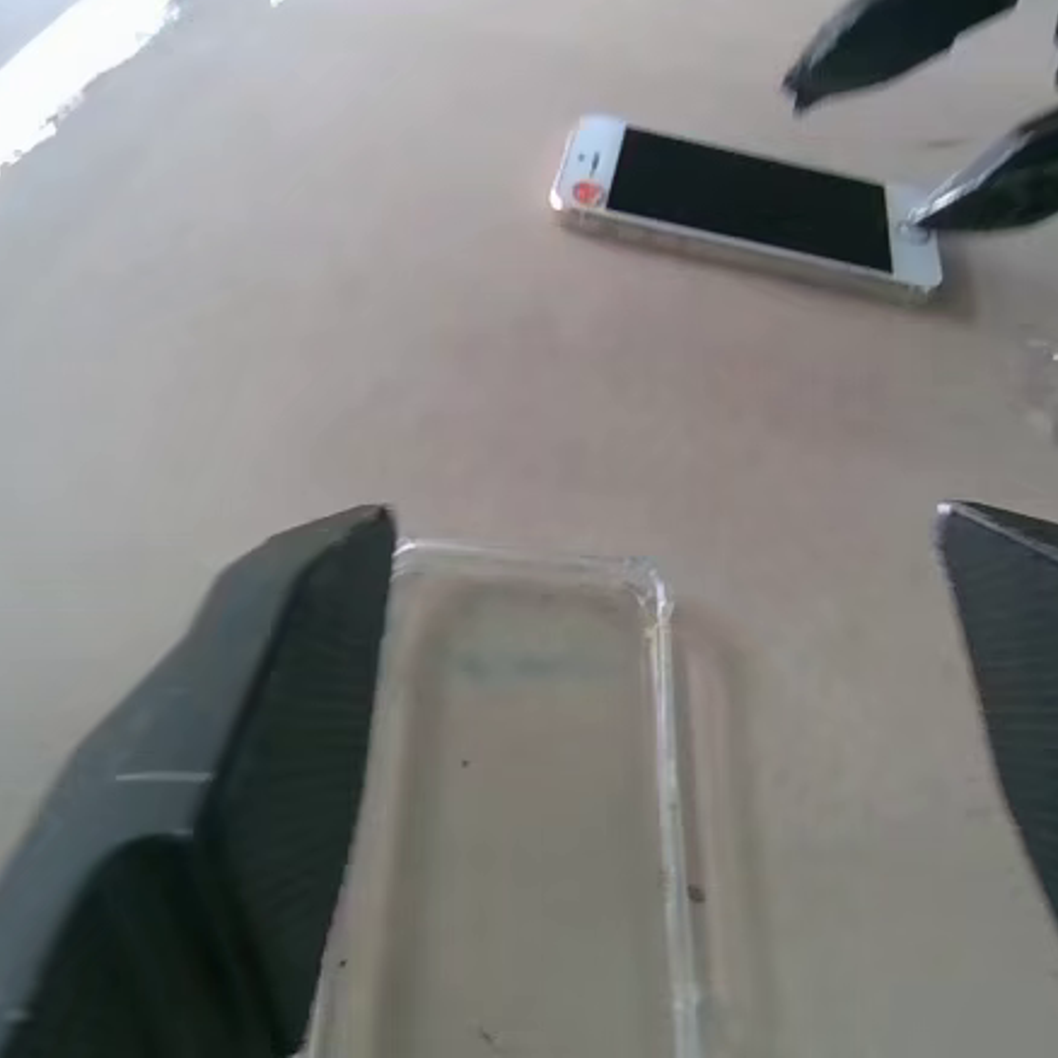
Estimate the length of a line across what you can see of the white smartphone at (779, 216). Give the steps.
True size ≈ 12.1 cm
Endpoints: (560, 164), (938, 254)
Size in pixels = √((938 − 560)² + (254 − 164)²) = 389 px
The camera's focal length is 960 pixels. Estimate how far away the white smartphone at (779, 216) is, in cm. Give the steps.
Distance from the camera = focal length × true size / size in pixels = 960 × 12.1 / 389 = 29.9 cm
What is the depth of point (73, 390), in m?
0.217
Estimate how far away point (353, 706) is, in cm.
8.4
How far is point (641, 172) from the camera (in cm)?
29.9
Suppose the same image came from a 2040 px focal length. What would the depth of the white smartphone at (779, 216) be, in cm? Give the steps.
Distance from the camera = focal length × true size / size in pixels = 2040 × 12.1 / 389 = 63.5 cm
